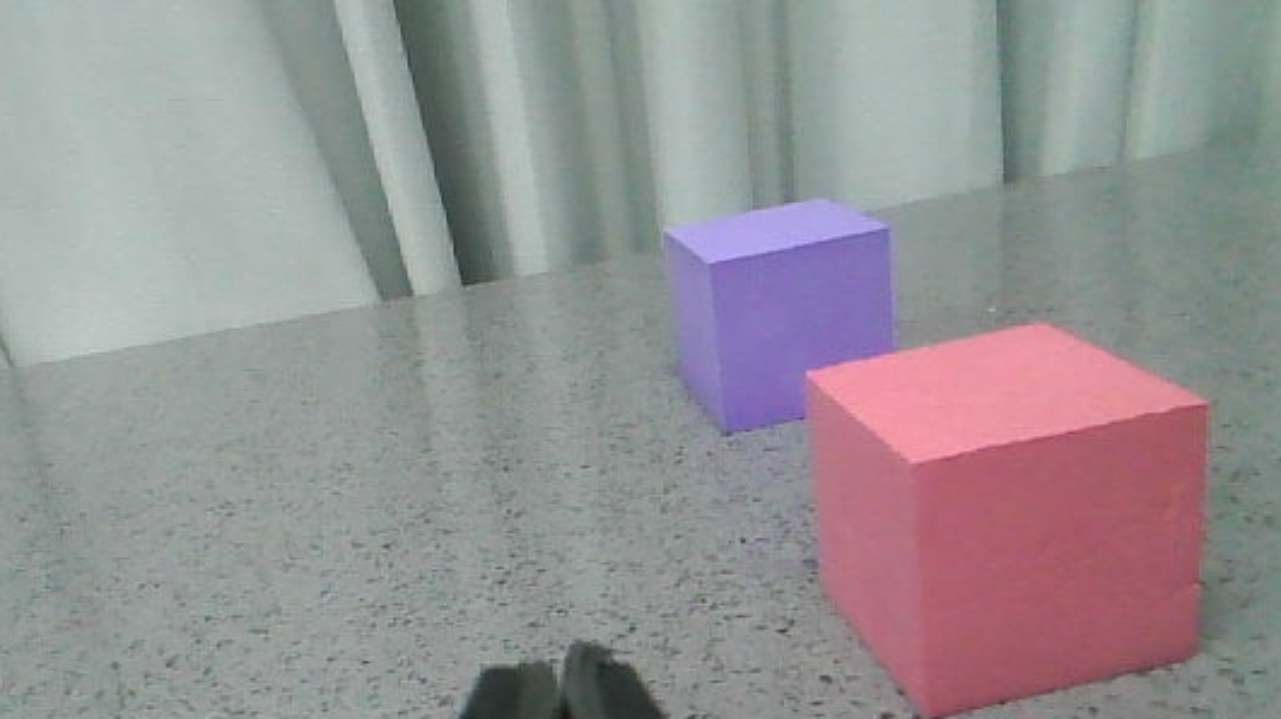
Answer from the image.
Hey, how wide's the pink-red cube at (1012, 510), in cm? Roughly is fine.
8 centimetres

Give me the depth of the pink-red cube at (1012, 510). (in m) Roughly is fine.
0.23 metres

